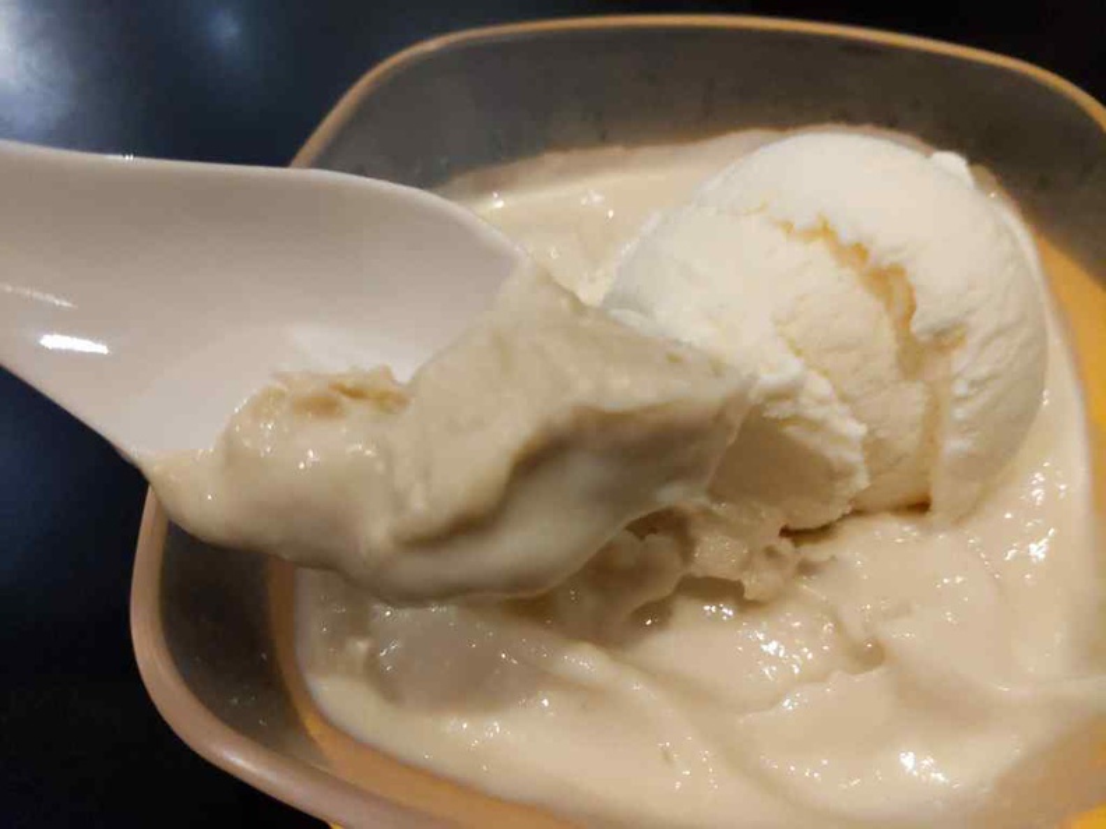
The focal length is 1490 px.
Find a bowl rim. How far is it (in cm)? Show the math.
Position in the image: (680, 20)
Opposite edges: (340, 98), (1088, 92)
Span in pixels = √((1088 − 340)² + (98 − 92)²) = 748 px
Real span ≈ 10.4 cm
Distance from the camera = focal length × real span / span in pixels = 1490 × 10.4 / 748 = 20.7 cm
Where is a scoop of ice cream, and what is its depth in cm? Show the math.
Position in the image: (467, 454)
Opposite edges: (169, 512), (747, 399)
Span in pixels = √((747 − 169)² + (512 − 399)²) = 589 px
Real span ≈ 5.5 cm
Distance from the camera = focal length × real span / span in pixels = 1490 × 5.5 / 589 = 13.9 cm
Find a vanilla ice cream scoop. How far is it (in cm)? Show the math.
Position in the image: (851, 321)
Opposite edges: (700, 191), (1010, 455)
Span in pixels = √((1010 − 700)² + (455 − 191)²) = 407 px
Real span ≈ 4.4 cm
Distance from the camera = focal length × real span / span in pixels = 1490 × 4.4 / 407 = 16.1 cm
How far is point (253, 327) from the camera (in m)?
0.166
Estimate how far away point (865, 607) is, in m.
0.162
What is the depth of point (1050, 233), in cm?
20.0
